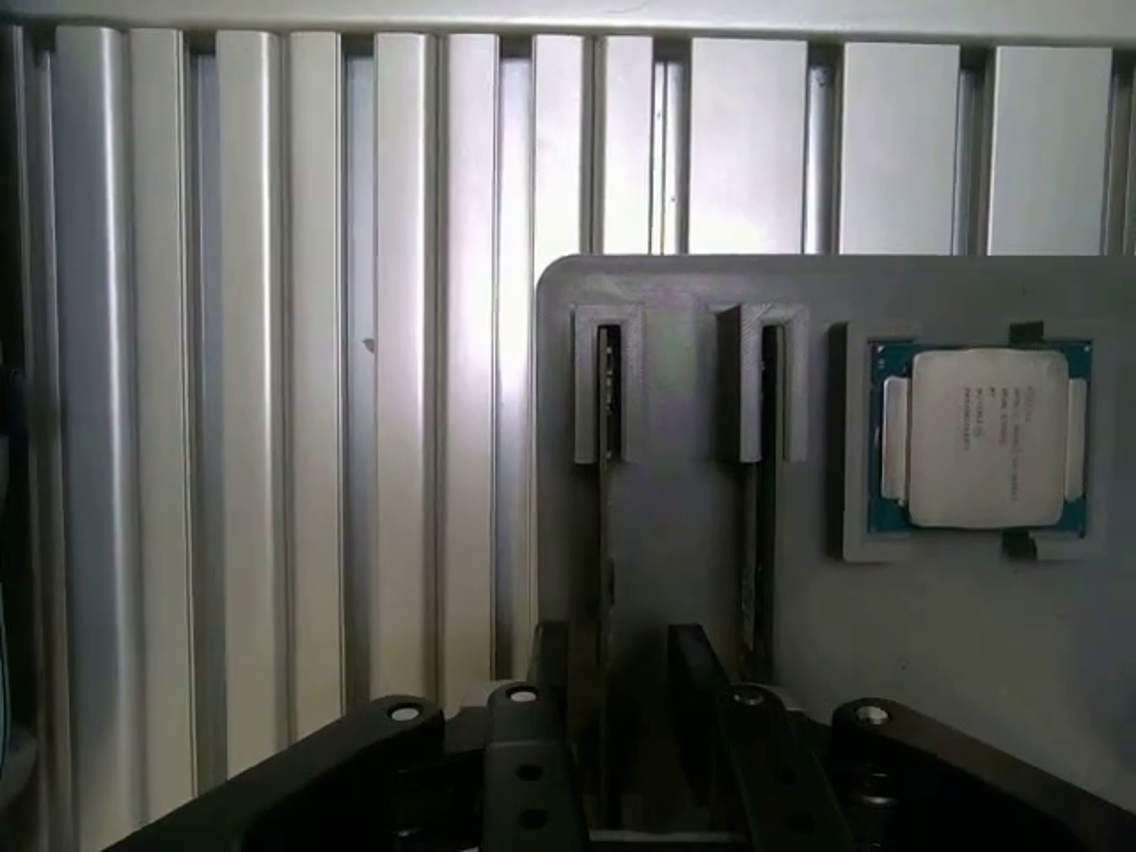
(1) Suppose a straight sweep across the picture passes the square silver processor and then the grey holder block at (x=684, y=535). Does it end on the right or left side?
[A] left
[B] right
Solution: [A]
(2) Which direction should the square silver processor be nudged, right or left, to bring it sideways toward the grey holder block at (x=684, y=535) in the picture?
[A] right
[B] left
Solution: [B]
